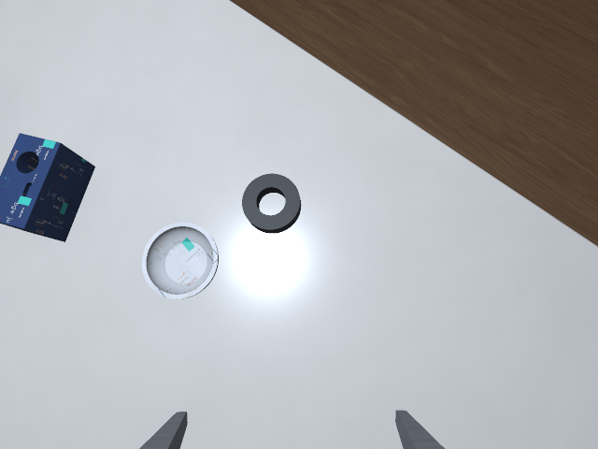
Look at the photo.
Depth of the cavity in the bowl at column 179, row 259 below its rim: 20 mm
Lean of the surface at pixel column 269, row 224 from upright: 88 degrees
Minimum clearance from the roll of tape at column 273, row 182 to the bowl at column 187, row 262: 42 mm
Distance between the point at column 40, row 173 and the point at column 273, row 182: 238 mm
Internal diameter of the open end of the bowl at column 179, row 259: 72 mm
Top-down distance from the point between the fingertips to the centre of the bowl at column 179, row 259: 170 mm
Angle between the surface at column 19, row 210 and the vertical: 90 degrees
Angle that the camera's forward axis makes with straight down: 14 degrees
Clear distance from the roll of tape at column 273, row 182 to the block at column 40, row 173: 189 mm
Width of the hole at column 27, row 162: 24 mm
